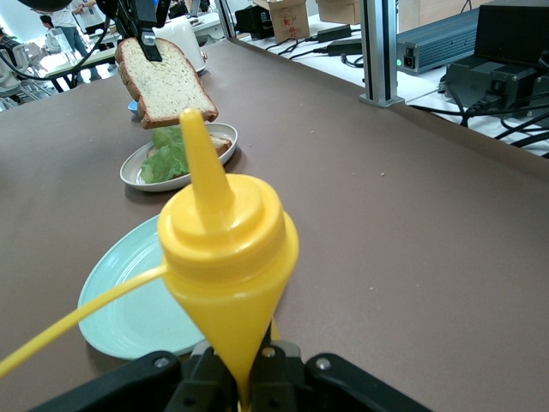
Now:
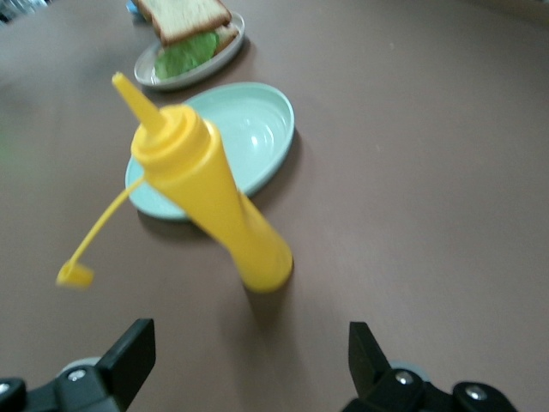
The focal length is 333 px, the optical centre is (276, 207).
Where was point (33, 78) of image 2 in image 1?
[19, 162]
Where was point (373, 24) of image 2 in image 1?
[363, 150]
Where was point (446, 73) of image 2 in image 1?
[440, 209]
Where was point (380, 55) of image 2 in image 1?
[371, 182]
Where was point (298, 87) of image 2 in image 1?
[287, 207]
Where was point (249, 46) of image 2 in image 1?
[239, 157]
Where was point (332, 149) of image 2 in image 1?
[321, 284]
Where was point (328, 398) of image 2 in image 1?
out of view
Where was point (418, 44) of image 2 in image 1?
[408, 175]
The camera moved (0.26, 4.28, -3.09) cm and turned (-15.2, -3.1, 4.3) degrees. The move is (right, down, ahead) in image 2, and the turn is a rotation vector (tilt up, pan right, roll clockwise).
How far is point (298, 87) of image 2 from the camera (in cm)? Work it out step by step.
In image 1: (287, 207)
Lens distortion: small
With the camera's turn undone = (287, 207) rotated by (15.2, 3.1, -4.3) degrees = (302, 115)
Shift in y = 115 - 87 = 28 px
Pixels from centre = 115 - 207 = -92 px
Depth = (focal length * move down - pixels from centre * move ahead) / shift = (333 * 4.28 - (-92) * (-3.09)) / 28 = (1425.24 - 284.28) / 28 = 1140.96 / 28 = 40.7 cm
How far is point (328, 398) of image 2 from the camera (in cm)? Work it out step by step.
In image 1: out of view, so can't triangulate
Depth ~ 19.8 cm
